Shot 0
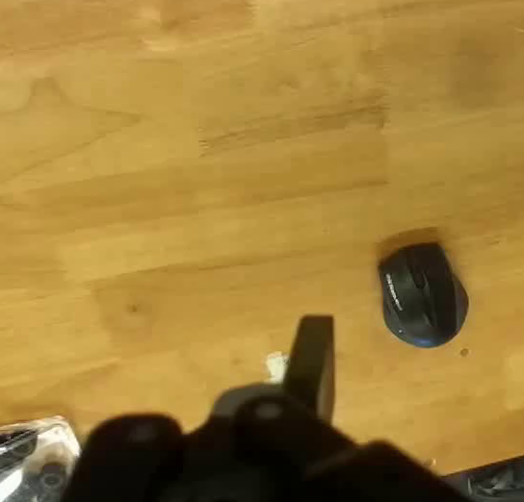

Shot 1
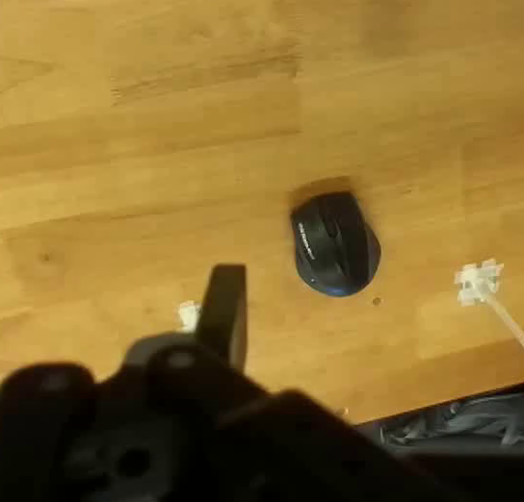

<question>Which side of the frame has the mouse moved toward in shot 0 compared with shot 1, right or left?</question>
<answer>right</answer>
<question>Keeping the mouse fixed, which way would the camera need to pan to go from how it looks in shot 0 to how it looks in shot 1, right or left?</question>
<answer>right</answer>
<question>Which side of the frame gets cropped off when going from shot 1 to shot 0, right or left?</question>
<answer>right</answer>
